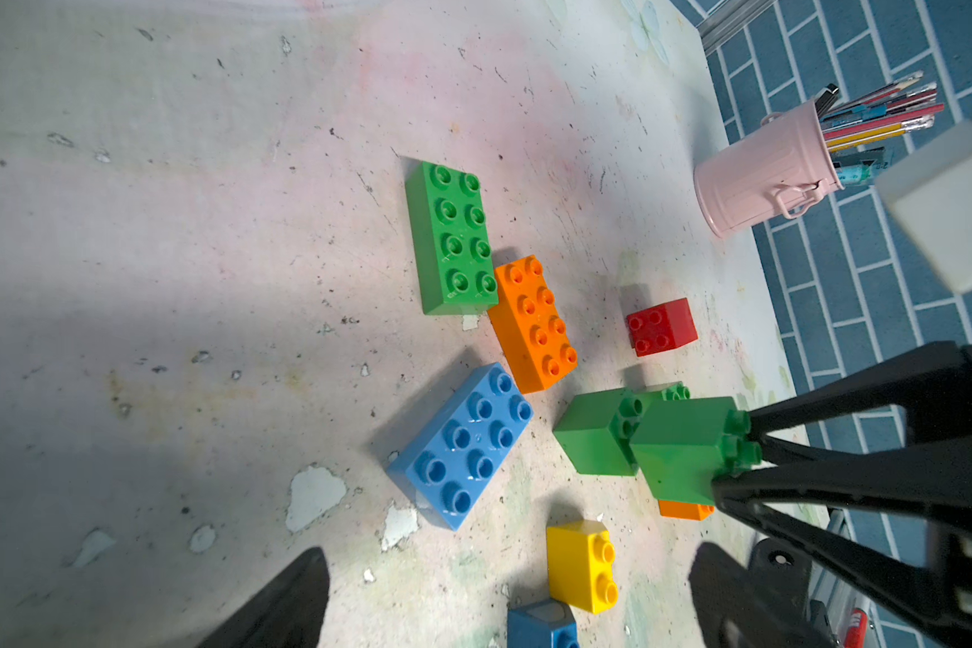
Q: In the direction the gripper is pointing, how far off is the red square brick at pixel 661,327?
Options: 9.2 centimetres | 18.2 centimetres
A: 18.2 centimetres
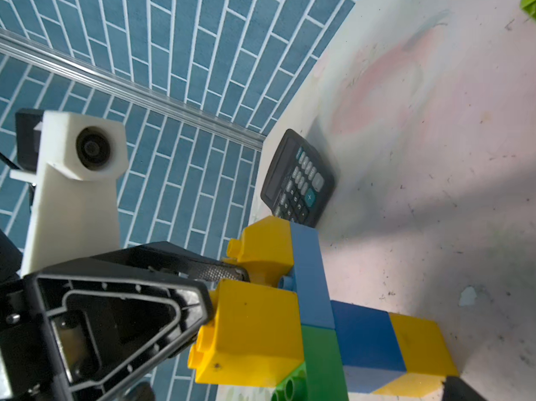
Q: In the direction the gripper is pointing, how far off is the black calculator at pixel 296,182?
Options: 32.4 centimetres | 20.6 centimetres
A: 32.4 centimetres
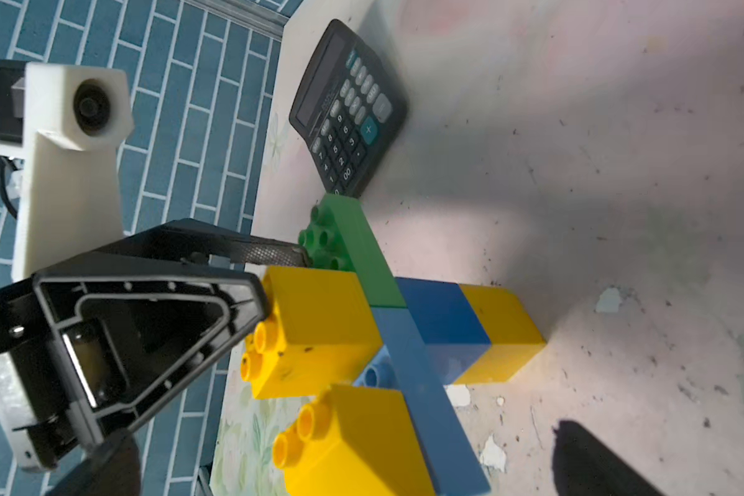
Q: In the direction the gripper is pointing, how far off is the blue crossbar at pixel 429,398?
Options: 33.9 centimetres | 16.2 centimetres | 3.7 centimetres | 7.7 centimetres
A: 3.7 centimetres
